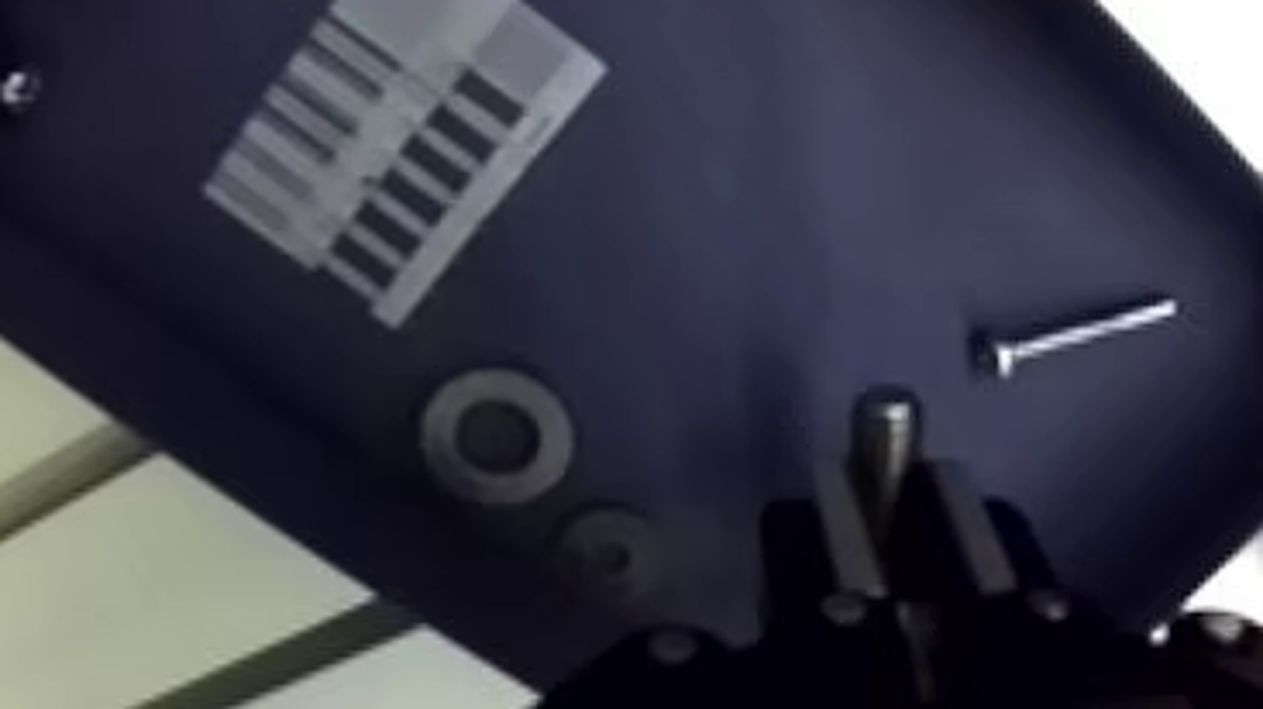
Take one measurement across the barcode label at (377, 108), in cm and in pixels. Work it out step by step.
Actual size ≈ 3.7 cm
Opposite edges: (296, 47), (499, 201)
Size in pixels = √((499 - 296)² + (201 - 47)²) = 255 px
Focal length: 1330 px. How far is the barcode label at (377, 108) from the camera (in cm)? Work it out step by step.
Distance = focal length × actual size / size in pixels = 1330 × 3.7 / 255 = 19.3 cm
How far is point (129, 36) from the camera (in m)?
0.173
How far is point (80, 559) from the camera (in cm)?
21.7
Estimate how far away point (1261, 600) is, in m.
0.233
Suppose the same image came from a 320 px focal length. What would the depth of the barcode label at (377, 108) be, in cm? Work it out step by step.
Distance = focal length × actual size / size in pixels = 320 × 3.7 / 255 = 4.6 cm
